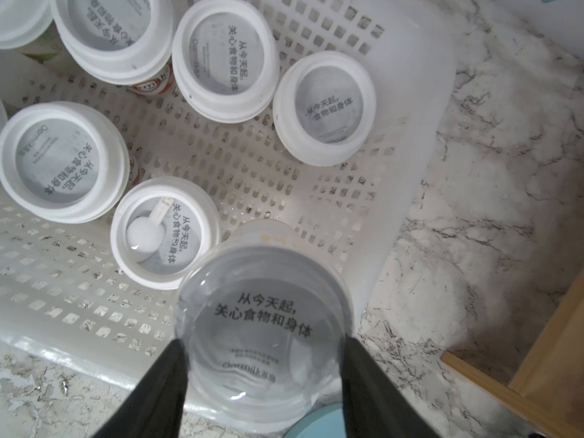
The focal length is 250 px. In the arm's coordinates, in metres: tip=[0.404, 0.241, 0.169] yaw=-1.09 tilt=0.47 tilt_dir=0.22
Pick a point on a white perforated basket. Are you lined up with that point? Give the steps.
White perforated basket: at (16, 276)
Going straight down, the gripper lands at: (238, 265)
Gap right in the image: about -0.144 m
Gap up in the image: about 0.012 m (measured parallel to the ground, though from here the point appears below the landing spot)
Image right, in the arm's axes = (cos(yaw), sin(yaw)) = (cos(-1.09), sin(-1.09)) = (0.462, -0.887)
Image up, in the arm's axes = (-sin(yaw), cos(yaw)) = (0.887, 0.462)
Move = gap right * image right + gap up * image up = -0.144 * (0.462, -0.887) + 0.012 * (0.887, 0.462) = (-0.056, 0.133) m
Goal = tip + move = (0.404, 0.241) + (-0.056, 0.133) = (0.348, 0.374) m
Distance to move = sqrt((-0.056)^2 + 0.133^2) = 0.144 m
Lined up (within 0.02 m)? 0.144 >= 0.02, so no
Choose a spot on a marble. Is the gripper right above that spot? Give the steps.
Marble: at (508, 217)
Going straight down, the gripper lands at: (238, 265)
Gap right in the image: about 0.304 m
Gap up in the image: about 0.044 m
Image right, in the arm's axes = (cos(yaw), sin(yaw)) = (cos(-1.09), sin(-1.09)) = (0.462, -0.887)
Image up, in the arm's axes = (-sin(yaw), cos(yaw)) = (0.887, 0.462)
Move = gap right * image right + gap up * image up = 0.304 * (0.462, -0.887) + 0.044 * (0.887, 0.462) = (0.179, -0.249) m
Goal = tip + move = (0.404, 0.241) + (0.179, -0.249) = (0.583, -0.008) m
Distance to move = sqrt(0.179^2 + (-0.249)^2) = 0.307 m
Lined up (within 0.02 m)? 0.307 >= 0.02, so no
